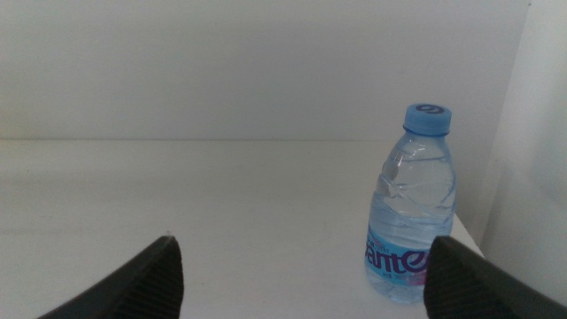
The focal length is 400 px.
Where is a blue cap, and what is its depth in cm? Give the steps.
Position in the image: (428, 116)
Opposite edges: (406, 116), (449, 123)
Size in pixels = √((449 - 406)² + (123 - 116)²) = 44 px
True size ≈ 2.9 cm
Distance = focal length · true size / size in pixels = 400 · 2.9 / 44 = 26.4 cm
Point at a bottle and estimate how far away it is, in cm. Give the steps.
Position in the image: (412, 207)
Opposite edges: (373, 197), (453, 209)
Size in pixels = √((453 - 373)² + (209 - 197)²) = 81 px
True size ≈ 6.0 cm
Distance = focal length · true size / size in pixels = 400 · 6.0 / 81 = 29.6 cm
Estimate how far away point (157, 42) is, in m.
0.580
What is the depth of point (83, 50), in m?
0.587
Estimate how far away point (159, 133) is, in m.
0.645
